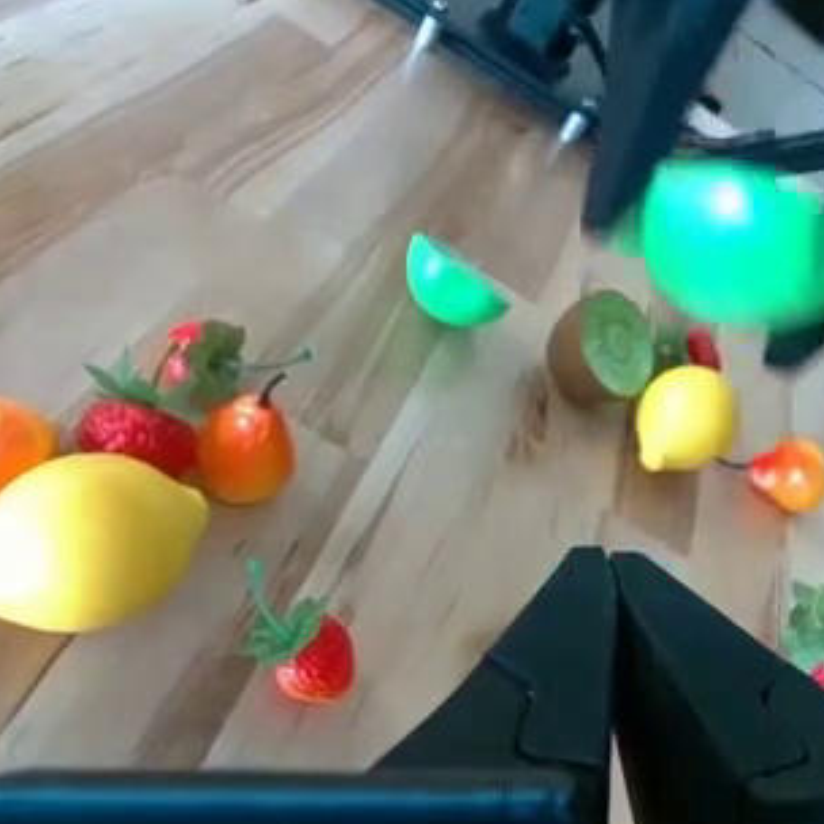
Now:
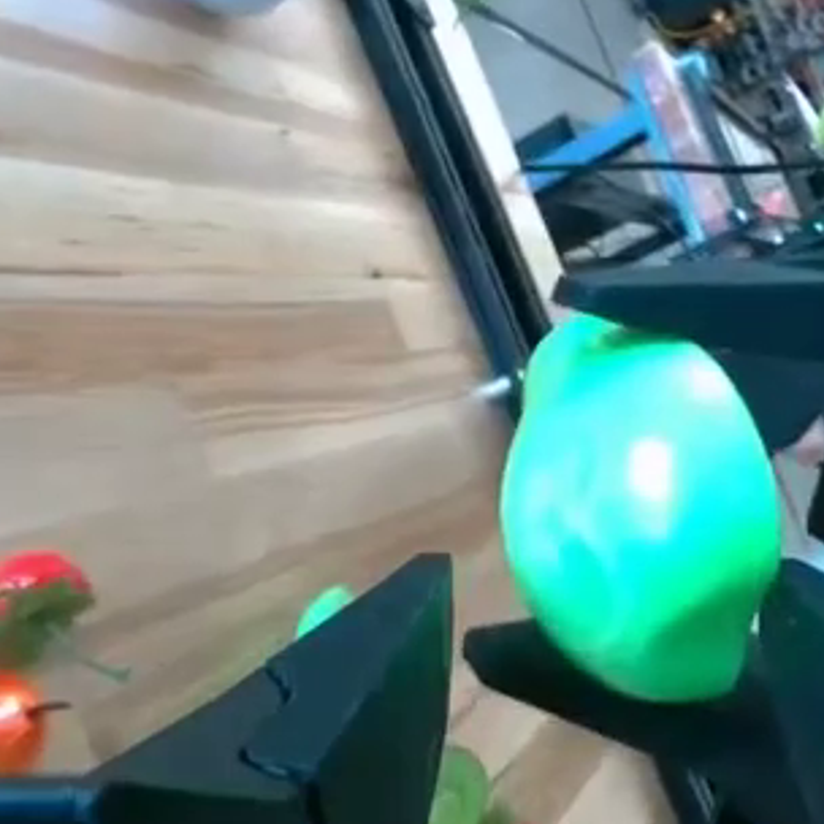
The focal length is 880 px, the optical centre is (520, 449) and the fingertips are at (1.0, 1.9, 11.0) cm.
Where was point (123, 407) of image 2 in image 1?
[150, 204]
